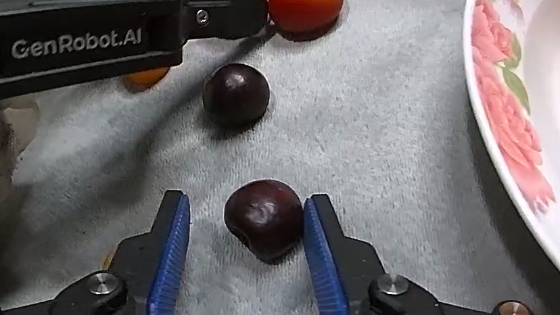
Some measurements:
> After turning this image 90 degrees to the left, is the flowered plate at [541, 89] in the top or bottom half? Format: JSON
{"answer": "top"}
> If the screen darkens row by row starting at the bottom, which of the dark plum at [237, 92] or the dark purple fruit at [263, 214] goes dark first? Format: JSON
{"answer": "the dark purple fruit"}
